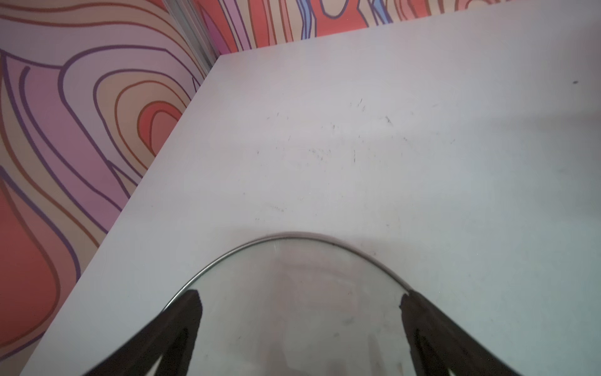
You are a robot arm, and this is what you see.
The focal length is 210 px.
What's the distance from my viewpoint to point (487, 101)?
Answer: 214 millimeters
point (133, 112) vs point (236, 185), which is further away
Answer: Point (133, 112)
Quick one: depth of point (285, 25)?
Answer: 392 millimeters
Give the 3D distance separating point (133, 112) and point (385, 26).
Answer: 411 millimeters
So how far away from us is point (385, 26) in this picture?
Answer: 337 millimeters
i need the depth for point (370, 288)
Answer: 152 millimeters
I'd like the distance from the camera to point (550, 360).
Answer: 114 millimeters
